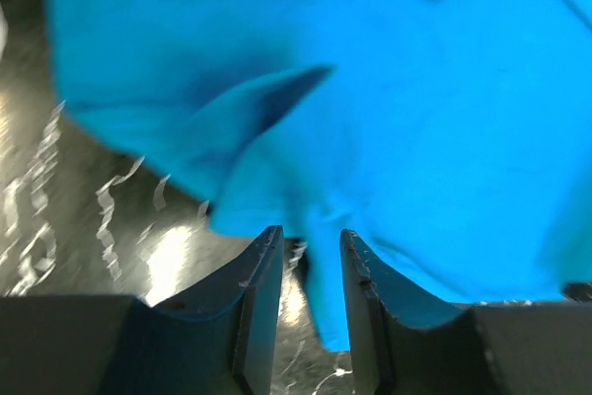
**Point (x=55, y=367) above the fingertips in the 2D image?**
No.

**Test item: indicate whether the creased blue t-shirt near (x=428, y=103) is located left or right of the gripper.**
Right.

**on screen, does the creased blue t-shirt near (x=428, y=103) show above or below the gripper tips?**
Above.

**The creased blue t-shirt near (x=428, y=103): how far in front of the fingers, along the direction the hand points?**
11.6 cm.

